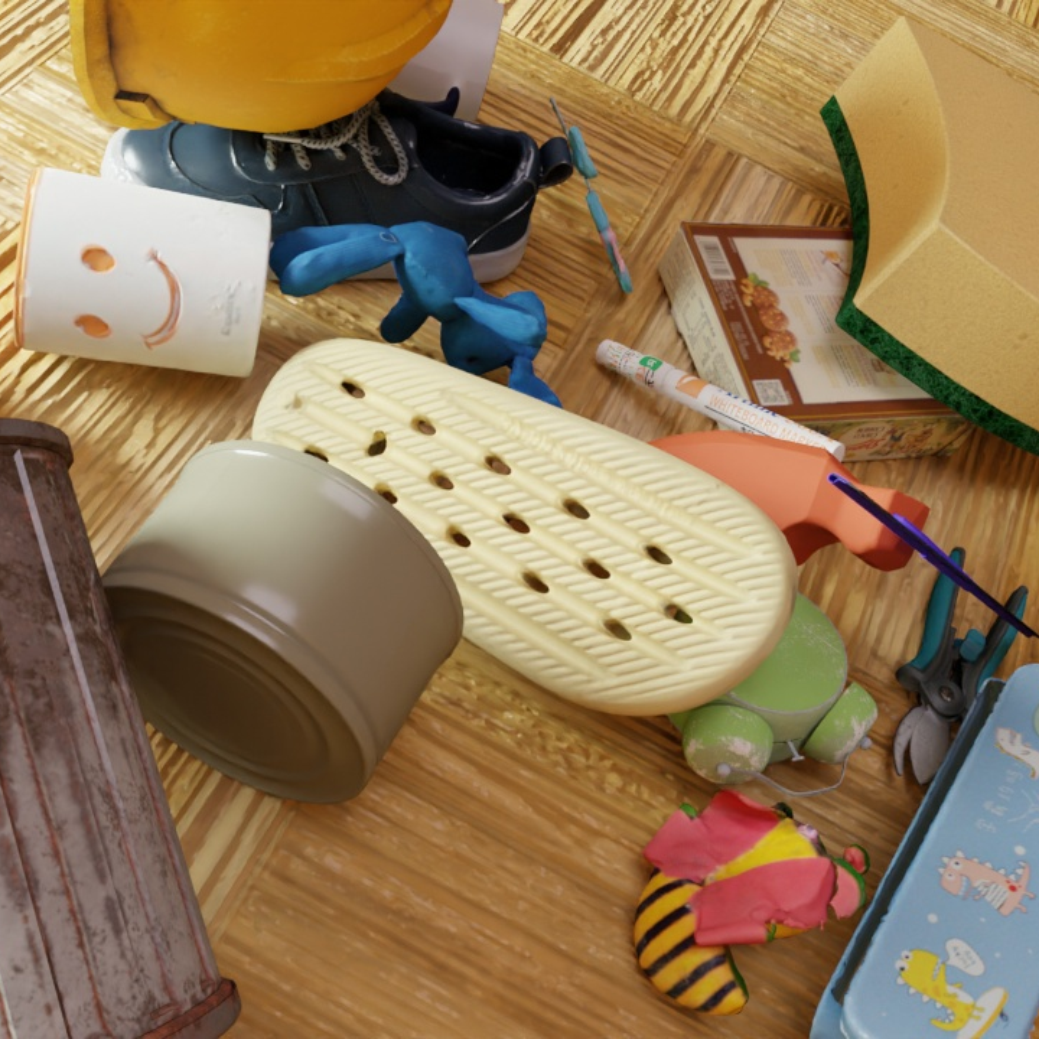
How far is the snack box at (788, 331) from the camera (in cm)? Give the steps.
Edge pixels: (679, 227), (970, 429)
Physical size across the view ≈ 19.9 cm
Size in pixels = √((970 - 679)² + (429 - 227)²) = 354 px
Focal length ≈ 1320 px
Depth = focal length × physical size / size in pixels = 1320 × 19.9 / 354 = 74.2 cm
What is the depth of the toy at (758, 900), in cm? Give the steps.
Edge pixels: (640, 898), (865, 898)
Physical size across the view ≈ 9.2 cm
Size in pixels = 865 - 640 = 225 px
Depth = focal length × physical size / size in pixels = 1320 × 9.2 / 225 = 54.0 cm
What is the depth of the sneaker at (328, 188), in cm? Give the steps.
Edge pixels: (113, 134), (530, 229)
Physical size across the view ≈ 22.0 cm
Size in pixels = √((530 - 113)² + (229 - 134)²) = 428 px
Depth = focal length × physical size / size in pixels = 1320 × 22.0 / 428 = 67.9 cm
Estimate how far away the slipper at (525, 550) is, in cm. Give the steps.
Edge pixels: (260, 395), (773, 650)
Physical size across the view ≈ 25.7 cm
Size in pixels = √((773 - 260)² + (650 - 395)²) = 573 px
Depth = focal length × physical size / size in pixels = 1320 × 25.7 / 573 = 59.2 cm
